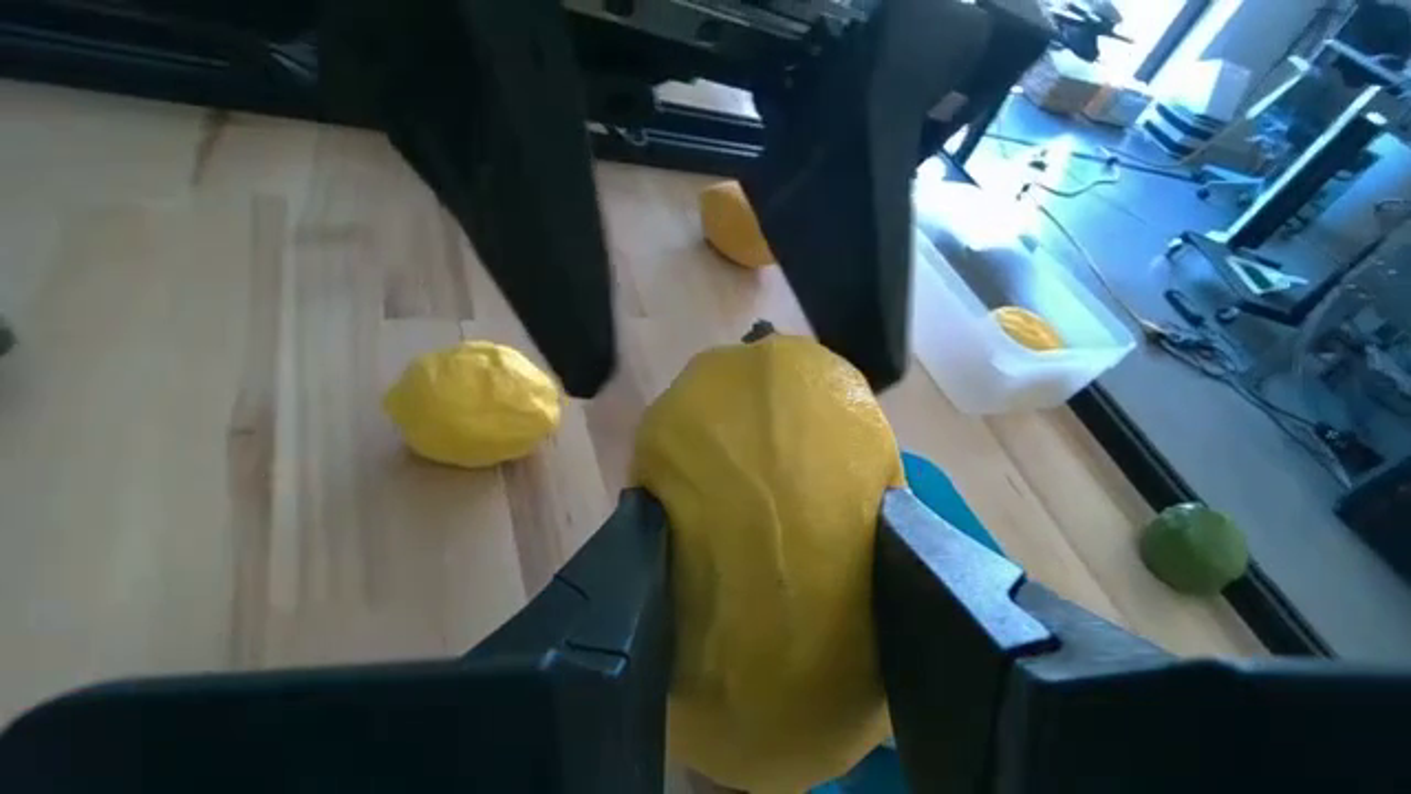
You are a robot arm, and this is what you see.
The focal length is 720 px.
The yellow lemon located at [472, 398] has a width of 6.9 centimeters.
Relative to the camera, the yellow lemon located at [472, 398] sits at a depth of 28.5 centimeters.
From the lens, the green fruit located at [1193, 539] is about 40.2 centimeters away.
